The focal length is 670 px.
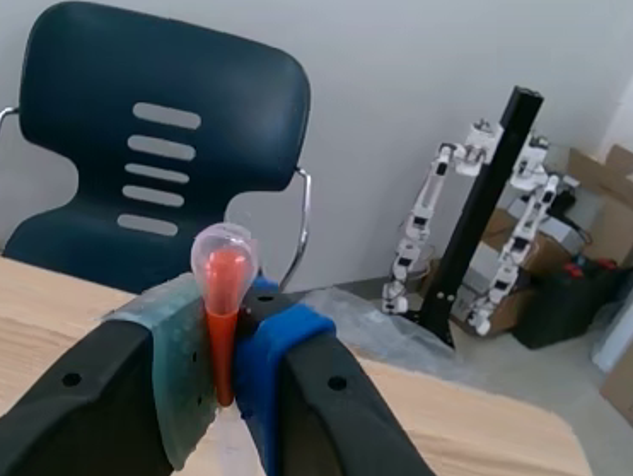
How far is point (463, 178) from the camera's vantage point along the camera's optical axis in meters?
1.868

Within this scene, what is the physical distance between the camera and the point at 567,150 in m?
2.185

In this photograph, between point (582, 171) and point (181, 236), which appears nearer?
point (181, 236)

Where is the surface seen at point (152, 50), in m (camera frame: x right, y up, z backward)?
(-0.255, 0.290, -1.049)

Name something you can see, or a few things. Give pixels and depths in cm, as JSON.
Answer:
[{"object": "dropper", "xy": [222, 289], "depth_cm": 11.2}]

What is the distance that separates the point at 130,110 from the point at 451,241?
3.403 ft

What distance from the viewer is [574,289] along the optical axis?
2.067 meters

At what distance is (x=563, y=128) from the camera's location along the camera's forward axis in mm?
2115

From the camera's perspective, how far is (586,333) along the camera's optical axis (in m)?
2.334

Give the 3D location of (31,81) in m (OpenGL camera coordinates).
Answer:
(-0.433, 0.238, -1.013)

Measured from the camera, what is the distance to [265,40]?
135.9cm

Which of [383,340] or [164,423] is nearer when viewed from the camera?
[164,423]

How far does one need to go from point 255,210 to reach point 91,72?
643mm

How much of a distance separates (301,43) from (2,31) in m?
0.587

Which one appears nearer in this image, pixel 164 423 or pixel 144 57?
pixel 164 423

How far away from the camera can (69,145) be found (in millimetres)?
1086

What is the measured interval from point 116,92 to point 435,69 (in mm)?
879

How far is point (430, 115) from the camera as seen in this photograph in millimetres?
1752
